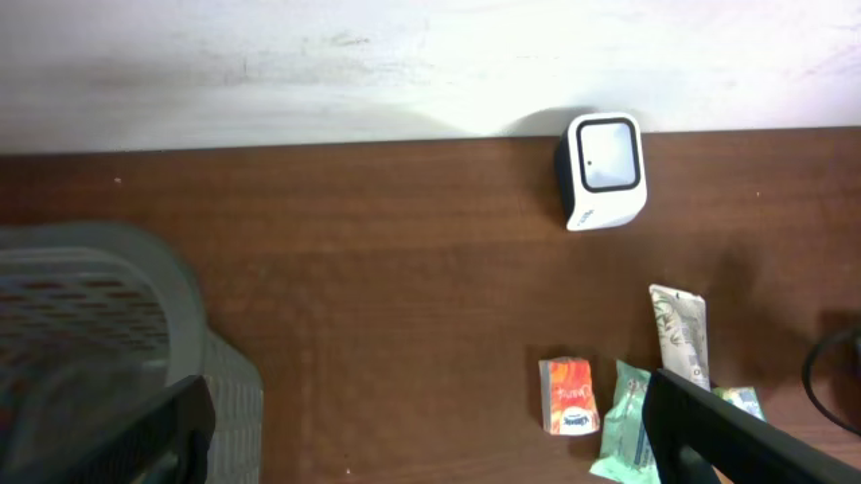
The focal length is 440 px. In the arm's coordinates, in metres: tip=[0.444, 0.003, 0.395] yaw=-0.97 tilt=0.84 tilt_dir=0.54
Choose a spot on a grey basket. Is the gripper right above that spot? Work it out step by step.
Grey basket: at (105, 335)
Going straight down, the gripper lands at: (404, 411)
Offset right in the picture ≈ -0.272 m
Offset up in the picture ≈ 0.060 m
Picture right, in the arm's axes = (cos(yaw), sin(yaw)) = (cos(-0.97), sin(-0.97)) = (0.565, -0.825)
Picture up, in the arm's axes = (-sin(yaw), cos(yaw)) = (0.825, 0.565)
Move = offset right × picture right + offset up × picture up = -0.272 × (0.565, -0.825) + 0.060 × (0.825, 0.565) = (-0.104, 0.258) m
New position = tip + move = (0.444, 0.003) + (-0.104, 0.258) = (0.340, 0.261) m
Length of the move = √((-0.104)² + 0.258²) = 0.278 m
Lined up (within 0.02 m)? 0.278 ≥ 0.02, so no
